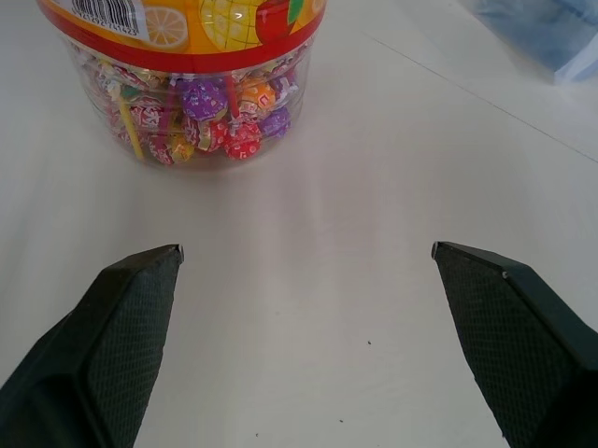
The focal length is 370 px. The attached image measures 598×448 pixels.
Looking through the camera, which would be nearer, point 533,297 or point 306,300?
point 533,297

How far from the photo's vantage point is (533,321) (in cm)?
6.3

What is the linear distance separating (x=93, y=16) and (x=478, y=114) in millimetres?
273

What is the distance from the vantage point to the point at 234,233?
8.43 inches

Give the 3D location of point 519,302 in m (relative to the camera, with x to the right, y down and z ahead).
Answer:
(0.042, 0.015, 0.066)

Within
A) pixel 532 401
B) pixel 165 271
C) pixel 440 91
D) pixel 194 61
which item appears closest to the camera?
pixel 532 401

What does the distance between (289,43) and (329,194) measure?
0.094 meters

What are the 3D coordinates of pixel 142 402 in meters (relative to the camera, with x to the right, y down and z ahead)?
(-0.030, 0.036, 0.074)

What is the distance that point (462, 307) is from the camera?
87 mm

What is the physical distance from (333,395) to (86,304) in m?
0.142

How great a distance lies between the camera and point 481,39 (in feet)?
1.131

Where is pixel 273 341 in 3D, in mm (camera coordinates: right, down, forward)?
(-9, 60, 186)

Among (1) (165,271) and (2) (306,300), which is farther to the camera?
(2) (306,300)

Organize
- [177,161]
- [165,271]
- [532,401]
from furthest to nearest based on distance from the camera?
[177,161] → [165,271] → [532,401]

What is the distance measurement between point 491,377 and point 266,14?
14.4 cm

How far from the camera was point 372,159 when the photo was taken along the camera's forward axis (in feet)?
0.816

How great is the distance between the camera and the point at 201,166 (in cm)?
22.8

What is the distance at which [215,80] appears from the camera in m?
0.168

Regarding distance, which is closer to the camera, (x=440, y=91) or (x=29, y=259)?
(x=29, y=259)

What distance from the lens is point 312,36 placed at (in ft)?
0.605

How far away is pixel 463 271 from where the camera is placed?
0.283ft

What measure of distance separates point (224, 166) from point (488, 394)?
18.8 cm

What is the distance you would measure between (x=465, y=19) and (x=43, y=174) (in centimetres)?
40.1
